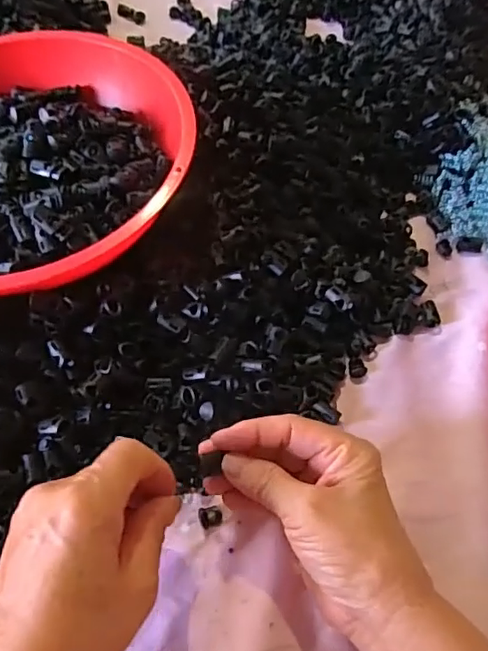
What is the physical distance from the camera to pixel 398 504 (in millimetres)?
351

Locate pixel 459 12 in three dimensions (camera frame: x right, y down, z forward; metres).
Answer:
(0.247, -0.356, 0.659)

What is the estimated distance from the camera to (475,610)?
315mm

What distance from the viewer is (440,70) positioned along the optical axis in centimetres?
57.6

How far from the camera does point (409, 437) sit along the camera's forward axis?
14.66 inches

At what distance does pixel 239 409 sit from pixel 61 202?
0.182 meters

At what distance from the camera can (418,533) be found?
0.340m

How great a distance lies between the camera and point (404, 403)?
0.387 m

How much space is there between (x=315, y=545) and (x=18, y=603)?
13.4 centimetres

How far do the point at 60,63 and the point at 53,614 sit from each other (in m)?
0.431

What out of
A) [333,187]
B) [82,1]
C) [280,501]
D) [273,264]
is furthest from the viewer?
[82,1]

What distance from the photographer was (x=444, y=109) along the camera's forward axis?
524 millimetres

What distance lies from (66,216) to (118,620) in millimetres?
253

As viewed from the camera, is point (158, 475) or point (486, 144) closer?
point (158, 475)

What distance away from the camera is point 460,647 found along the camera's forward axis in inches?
9.52

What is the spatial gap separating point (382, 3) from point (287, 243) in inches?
17.43

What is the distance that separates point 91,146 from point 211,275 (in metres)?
0.133

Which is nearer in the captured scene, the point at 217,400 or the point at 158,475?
the point at 158,475

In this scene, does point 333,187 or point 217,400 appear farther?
point 333,187

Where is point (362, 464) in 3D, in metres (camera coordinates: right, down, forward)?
(0.062, 0.073, 0.286)

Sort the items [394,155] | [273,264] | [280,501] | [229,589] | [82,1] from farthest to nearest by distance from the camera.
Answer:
[82,1] > [394,155] > [273,264] > [229,589] > [280,501]

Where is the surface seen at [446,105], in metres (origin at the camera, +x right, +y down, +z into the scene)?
(0.189, -0.203, 0.530)

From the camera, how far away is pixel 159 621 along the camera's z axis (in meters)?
0.303
